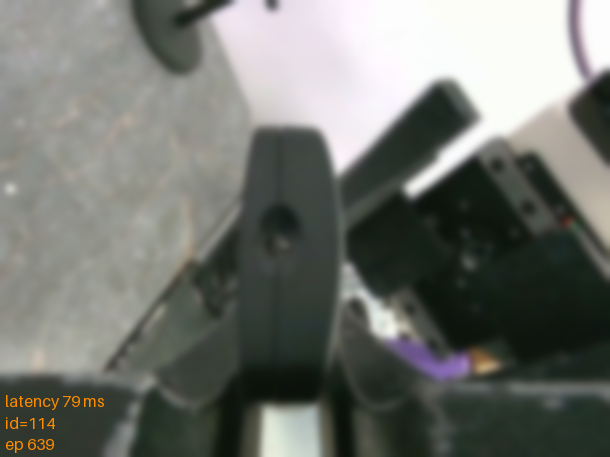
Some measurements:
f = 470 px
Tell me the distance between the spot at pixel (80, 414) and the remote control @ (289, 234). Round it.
2 inches
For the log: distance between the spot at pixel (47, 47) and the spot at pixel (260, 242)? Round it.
16 inches
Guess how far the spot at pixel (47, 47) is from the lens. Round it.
15 inches
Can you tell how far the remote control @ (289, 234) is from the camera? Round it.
3 inches
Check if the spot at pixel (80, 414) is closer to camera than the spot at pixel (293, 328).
yep
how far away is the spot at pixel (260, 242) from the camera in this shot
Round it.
3 inches
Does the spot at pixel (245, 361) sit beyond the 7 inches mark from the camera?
nope
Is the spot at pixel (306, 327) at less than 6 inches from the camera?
yep
